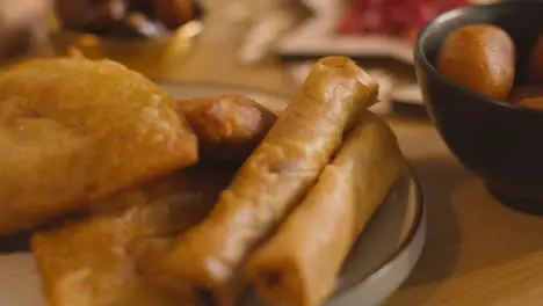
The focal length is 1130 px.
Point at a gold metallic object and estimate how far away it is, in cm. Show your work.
Location: (134, 49)
Endpoints: (52, 44), (189, 51)
Apparent size = sqrt((189 - 52)^2 + (51 - 44)^2) = 137 px
True size ≈ 10.0 cm
Distance from the camera = focal length * true size / apparent size = 1130 * 10.0 / 137 = 82.5 cm
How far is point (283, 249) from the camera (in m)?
0.512
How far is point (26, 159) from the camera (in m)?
0.565
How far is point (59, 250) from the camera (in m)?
0.548
